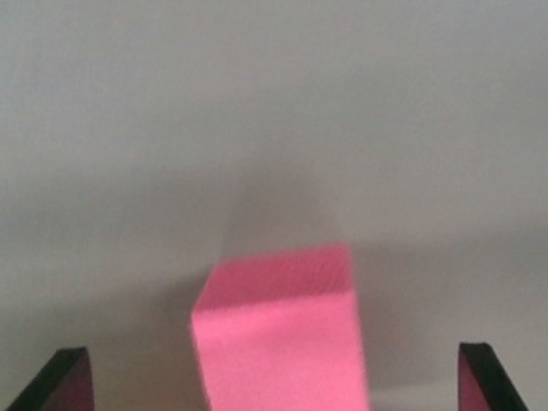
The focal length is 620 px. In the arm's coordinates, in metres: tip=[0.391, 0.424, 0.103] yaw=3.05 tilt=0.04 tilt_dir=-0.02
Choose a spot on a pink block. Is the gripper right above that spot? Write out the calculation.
Pink block: at (275, 321)
Going straight down, the gripper lands at: (299, 238)
Error right in the image: about -0.005 m
Error up in the image: about -0.012 m
Image right, in the arm's axes = (cos(yaw), sin(yaw)) = (cos(3.05), sin(3.05)) = (-0.996, 0.091)
Image up, in the arm's axes = (-sin(yaw), cos(yaw)) = (-0.091, -0.996)
Move = error right * image right + error up * image up = -0.005 * (-0.996, 0.091) + (-0.012) * (-0.091, -0.996) = (0.006, 0.011) m
New position = tip + move = (0.391, 0.424) + (0.006, 0.011) = (0.397, 0.435) m
Distance to move = sqrt(0.006^2 + 0.011^2) = 0.013 m
Lined up (within 0.02 m)? 0.013 < 0.02, so yes
